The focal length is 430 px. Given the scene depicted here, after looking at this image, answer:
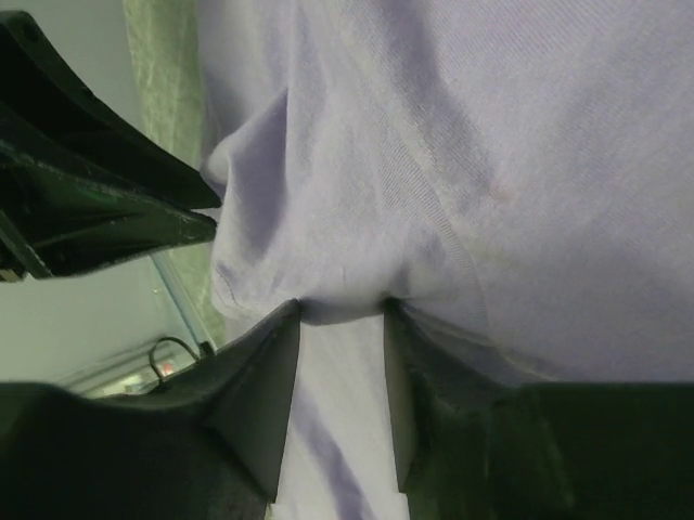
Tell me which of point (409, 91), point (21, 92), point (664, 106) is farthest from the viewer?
point (21, 92)

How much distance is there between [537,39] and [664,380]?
7.6 centimetres

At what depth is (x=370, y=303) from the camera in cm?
14.8

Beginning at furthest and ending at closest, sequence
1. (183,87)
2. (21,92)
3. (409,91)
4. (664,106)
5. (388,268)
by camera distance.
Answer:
(183,87), (21,92), (388,268), (409,91), (664,106)

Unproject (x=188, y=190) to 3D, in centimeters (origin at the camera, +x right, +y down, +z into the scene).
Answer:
(-9.0, -3.7, 22.9)

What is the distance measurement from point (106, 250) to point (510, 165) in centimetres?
20.1

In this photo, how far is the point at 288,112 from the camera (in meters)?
0.14

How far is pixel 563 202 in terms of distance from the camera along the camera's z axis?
0.302ft

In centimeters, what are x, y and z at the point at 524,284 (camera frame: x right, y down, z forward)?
(4.2, 0.7, 10.5)

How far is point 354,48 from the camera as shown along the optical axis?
4.38 inches

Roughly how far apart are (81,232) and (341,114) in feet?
0.49

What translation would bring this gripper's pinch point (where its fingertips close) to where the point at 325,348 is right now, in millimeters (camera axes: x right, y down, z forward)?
(-10, 29, 73)

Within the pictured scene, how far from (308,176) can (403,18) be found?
0.06 m

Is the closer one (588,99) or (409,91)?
(588,99)

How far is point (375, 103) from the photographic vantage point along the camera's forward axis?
0.373 ft

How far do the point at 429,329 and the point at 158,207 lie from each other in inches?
5.71

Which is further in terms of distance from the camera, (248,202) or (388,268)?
(248,202)

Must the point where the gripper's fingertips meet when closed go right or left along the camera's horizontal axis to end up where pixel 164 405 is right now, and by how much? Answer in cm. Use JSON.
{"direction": "left", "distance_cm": 2.0}

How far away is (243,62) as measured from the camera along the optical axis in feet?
0.63

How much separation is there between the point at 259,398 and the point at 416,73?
86 millimetres

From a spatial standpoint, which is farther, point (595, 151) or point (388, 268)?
point (388, 268)

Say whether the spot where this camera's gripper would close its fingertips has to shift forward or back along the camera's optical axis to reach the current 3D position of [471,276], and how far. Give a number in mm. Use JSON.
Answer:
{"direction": "back", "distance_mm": 33}

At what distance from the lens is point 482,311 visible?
0.388 feet

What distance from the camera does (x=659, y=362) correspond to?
0.288 feet

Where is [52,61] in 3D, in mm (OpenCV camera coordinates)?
(-139, -90, 193)

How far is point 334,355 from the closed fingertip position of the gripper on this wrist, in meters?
0.07

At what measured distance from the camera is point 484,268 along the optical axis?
11.1 cm
